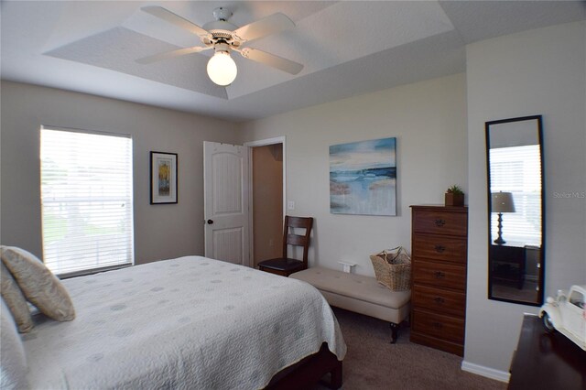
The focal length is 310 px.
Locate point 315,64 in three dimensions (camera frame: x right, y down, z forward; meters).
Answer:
(0.20, -1.16, 2.72)

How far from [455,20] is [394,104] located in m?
1.31

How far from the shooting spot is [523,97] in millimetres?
2080

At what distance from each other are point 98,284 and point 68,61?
1.81 meters

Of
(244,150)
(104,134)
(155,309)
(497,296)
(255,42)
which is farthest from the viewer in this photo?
(244,150)

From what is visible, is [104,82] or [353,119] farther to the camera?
[353,119]

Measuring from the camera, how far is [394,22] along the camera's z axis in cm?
217

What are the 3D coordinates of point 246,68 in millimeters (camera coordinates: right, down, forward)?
(-484, -1329, 3215)

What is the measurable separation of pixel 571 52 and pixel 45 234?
4.54 metres

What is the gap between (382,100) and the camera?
3.34 meters

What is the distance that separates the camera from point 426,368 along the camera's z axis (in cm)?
235

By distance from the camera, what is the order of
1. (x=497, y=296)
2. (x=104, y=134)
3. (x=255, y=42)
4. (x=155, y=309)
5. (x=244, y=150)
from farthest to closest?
(x=244, y=150) → (x=104, y=134) → (x=255, y=42) → (x=497, y=296) → (x=155, y=309)

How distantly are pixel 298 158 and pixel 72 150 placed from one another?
256 centimetres

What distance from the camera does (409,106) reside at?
3.15m

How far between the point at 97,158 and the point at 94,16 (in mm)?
1604

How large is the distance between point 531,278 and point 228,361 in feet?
6.56

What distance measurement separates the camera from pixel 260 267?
4012 millimetres

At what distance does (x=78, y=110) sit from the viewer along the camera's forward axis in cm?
325

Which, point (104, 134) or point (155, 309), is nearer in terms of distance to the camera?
point (155, 309)

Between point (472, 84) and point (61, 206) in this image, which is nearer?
point (472, 84)

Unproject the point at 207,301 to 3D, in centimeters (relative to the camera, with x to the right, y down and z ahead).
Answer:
(-49, 61, 175)

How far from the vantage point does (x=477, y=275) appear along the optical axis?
7.45ft

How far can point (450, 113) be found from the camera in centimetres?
290
